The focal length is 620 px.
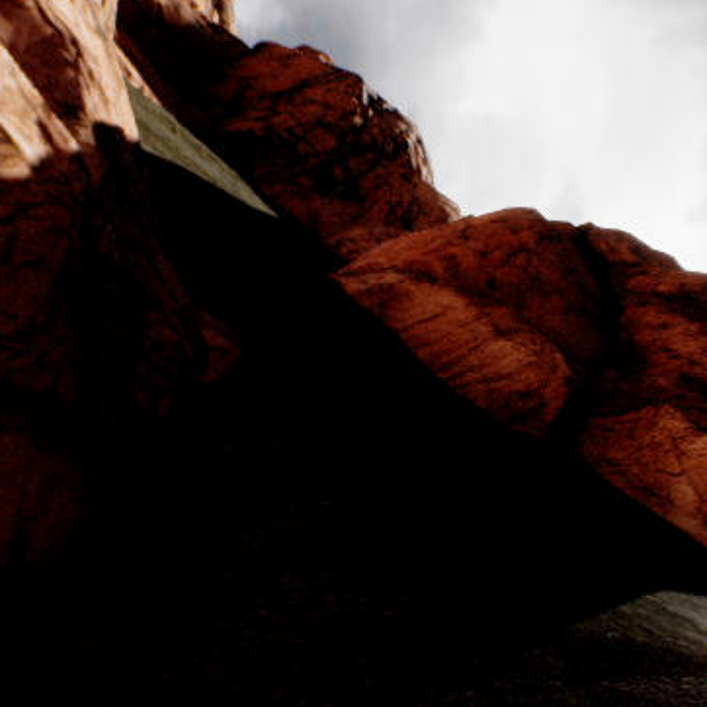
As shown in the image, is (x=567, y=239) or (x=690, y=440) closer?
(x=690, y=440)

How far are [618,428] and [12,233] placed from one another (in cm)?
1298

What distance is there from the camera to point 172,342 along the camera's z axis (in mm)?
9297

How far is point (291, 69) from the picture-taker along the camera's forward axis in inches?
1445

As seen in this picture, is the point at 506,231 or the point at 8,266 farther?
the point at 506,231

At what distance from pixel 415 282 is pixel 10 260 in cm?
1144

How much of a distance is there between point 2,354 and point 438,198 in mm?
30554

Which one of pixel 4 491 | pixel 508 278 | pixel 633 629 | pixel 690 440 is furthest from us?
pixel 508 278

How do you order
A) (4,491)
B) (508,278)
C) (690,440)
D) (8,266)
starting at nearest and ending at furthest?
(4,491) < (8,266) < (690,440) < (508,278)

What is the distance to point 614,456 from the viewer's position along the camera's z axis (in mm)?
14172

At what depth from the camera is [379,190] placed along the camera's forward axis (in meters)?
34.3

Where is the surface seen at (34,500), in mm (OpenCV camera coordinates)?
(-3190, 1501, 6327)

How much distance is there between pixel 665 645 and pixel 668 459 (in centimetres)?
695

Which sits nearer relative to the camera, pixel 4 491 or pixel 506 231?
pixel 4 491

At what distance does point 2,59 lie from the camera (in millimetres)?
7127

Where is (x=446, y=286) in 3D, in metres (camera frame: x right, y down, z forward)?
(2.45, -1.69, 16.28)

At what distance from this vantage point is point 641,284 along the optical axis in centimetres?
1723

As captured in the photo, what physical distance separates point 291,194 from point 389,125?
8480 millimetres

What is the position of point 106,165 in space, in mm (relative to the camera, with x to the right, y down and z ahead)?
(-3130, -2373, 8402)

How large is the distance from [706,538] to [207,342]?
34.6 ft

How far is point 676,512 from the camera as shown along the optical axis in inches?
502

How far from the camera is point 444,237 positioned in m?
18.4

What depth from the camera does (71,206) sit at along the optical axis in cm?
733
